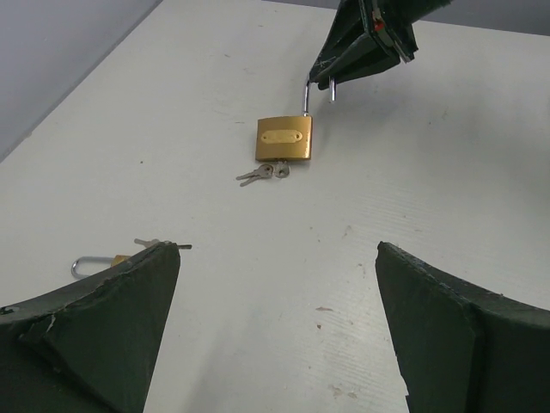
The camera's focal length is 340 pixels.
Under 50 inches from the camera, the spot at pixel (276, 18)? yep
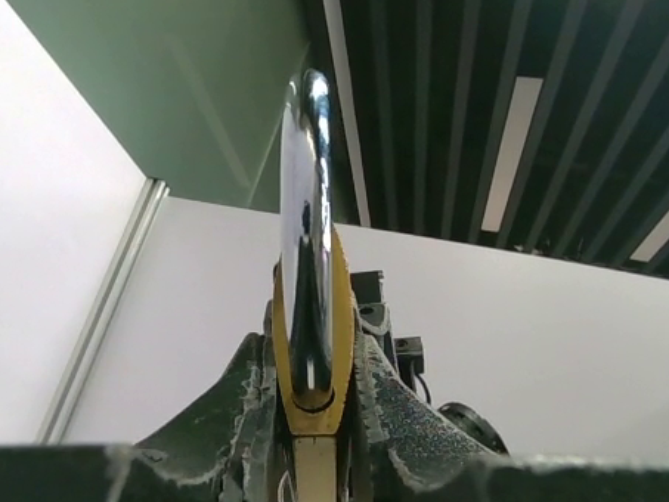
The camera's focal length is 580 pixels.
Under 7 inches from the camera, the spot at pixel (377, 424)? yep
